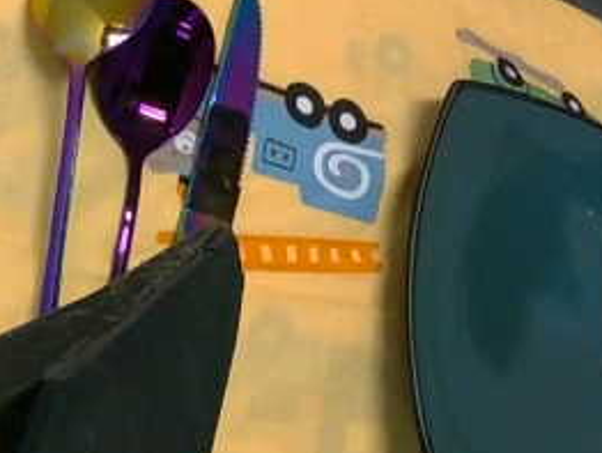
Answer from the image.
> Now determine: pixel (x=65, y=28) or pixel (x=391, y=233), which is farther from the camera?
pixel (x=391, y=233)
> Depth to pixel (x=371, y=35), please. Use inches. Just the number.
15.3
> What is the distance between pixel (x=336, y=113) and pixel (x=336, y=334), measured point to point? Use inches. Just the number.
3.5
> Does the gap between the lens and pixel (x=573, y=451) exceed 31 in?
no
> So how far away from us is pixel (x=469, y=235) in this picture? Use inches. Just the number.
14.8
